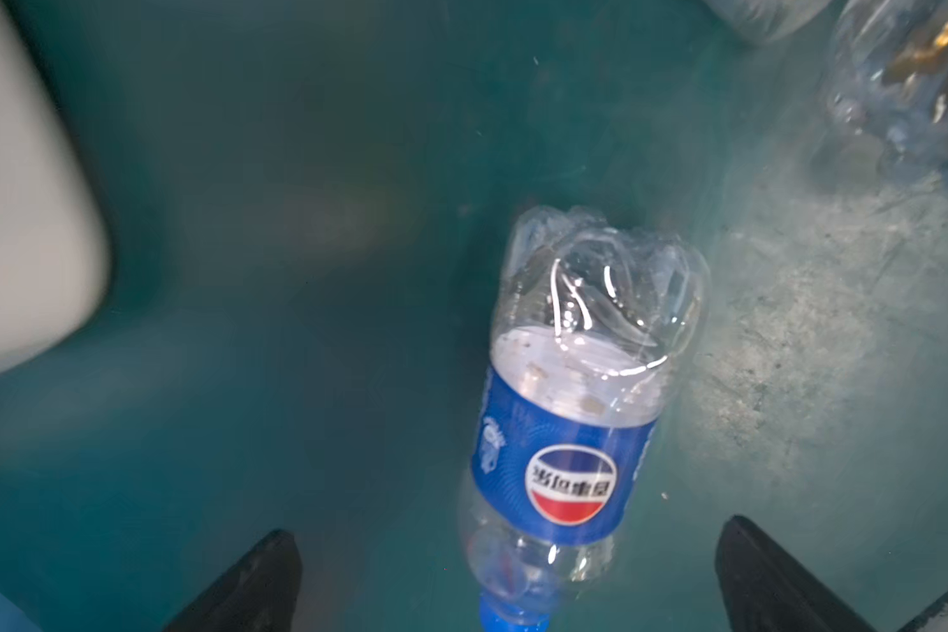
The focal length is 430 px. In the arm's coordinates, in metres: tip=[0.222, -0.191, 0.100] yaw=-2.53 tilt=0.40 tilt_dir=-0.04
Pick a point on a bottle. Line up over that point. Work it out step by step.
Bottle: at (599, 306)
Where the gripper would land: (528, 462)
Offset right in the image ≈ 0.017 m
Offset up in the image ≈ 0.042 m
Image right, in the arm's axes = (cos(yaw), sin(yaw)) = (cos(-2.53), sin(-2.53)) = (-0.819, -0.574)
Image up, in the arm's axes = (-sin(yaw), cos(yaw)) = (0.574, -0.819)
Move = offset right * image right + offset up * image up = 0.017 * (-0.819, -0.574) + 0.042 * (0.574, -0.819) = (0.010, -0.044) m
New position = tip + move = (0.222, -0.191) + (0.010, -0.044) = (0.232, -0.235) m
Distance to move = sqrt(0.010^2 + (-0.044)^2) = 0.045 m
Lined up to begin with (within 0.02 m)? 0.045 >= 0.02, so no
